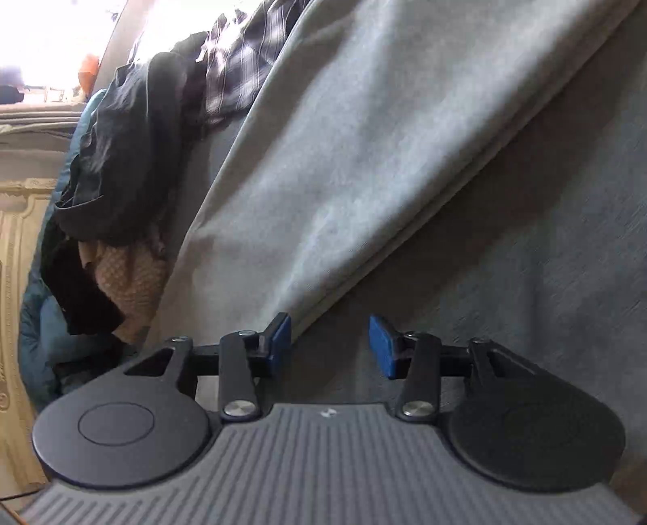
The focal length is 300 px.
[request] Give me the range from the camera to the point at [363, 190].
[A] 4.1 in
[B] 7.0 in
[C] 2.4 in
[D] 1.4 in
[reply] B
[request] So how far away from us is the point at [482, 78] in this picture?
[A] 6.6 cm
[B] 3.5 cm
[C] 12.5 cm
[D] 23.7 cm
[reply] C
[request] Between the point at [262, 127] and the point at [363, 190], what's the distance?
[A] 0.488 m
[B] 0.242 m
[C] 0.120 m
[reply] C
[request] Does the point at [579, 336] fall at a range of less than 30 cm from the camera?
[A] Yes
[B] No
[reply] A
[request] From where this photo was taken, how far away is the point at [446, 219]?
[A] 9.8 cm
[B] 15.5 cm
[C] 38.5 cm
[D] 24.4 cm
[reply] B
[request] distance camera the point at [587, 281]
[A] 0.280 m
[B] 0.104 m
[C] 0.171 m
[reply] B
